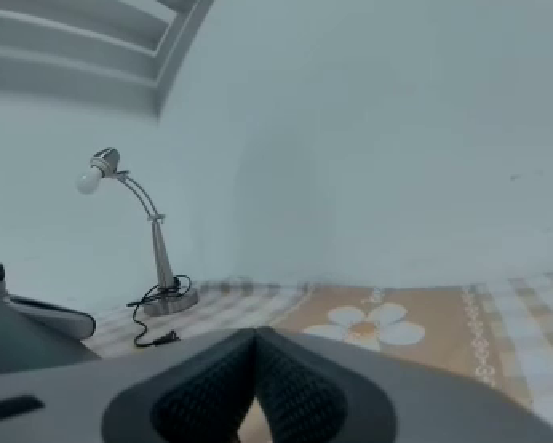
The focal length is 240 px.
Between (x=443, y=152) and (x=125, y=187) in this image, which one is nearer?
(x=443, y=152)

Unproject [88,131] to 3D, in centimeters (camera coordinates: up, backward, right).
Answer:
(31.0, -66.3, -65.1)

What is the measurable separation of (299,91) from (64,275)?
0.850 m

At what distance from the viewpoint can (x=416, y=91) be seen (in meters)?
0.418

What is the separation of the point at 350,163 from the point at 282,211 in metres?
0.207

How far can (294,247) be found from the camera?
1.977 feet

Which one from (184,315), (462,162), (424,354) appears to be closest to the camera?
(424,354)

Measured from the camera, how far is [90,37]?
25.75 inches

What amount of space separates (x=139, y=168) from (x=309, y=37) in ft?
2.383

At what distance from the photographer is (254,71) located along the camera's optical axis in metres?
0.614

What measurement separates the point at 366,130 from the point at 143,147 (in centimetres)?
80.3

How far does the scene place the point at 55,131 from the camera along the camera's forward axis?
1.861ft

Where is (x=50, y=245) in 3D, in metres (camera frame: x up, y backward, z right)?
(-0.080, -0.539, -0.665)

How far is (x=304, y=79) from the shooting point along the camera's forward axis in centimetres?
54.1

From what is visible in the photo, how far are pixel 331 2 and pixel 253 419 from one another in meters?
0.807

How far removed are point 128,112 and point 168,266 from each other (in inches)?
25.59

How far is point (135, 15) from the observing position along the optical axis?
28.49 inches

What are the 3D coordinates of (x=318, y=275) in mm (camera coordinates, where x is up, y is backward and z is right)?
(-131, -575, 103)

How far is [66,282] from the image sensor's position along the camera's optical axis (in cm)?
56.3

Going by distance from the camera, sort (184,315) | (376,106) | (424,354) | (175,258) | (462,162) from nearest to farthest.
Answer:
(424,354)
(462,162)
(376,106)
(184,315)
(175,258)

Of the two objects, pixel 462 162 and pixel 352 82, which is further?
pixel 352 82

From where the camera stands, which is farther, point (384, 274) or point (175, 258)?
point (175, 258)

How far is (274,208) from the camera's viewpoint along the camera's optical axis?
24.64 inches
